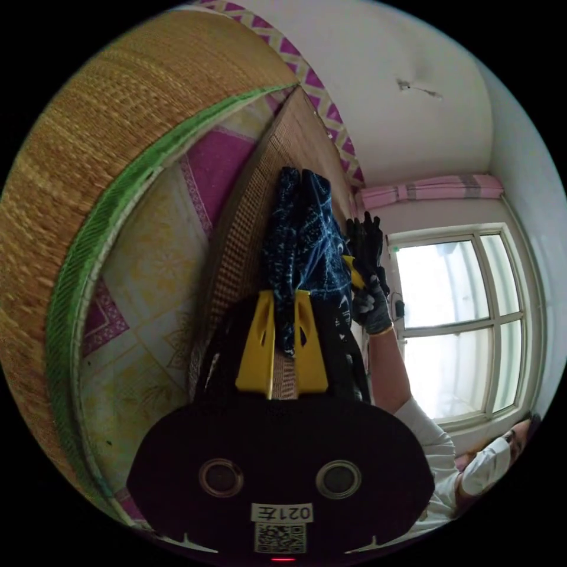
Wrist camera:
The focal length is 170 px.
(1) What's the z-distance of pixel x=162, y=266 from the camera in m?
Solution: 0.124
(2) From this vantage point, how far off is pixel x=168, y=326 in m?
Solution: 0.122
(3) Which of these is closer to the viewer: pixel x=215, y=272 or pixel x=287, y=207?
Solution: pixel x=215, y=272
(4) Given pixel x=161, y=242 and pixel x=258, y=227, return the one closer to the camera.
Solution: pixel x=161, y=242
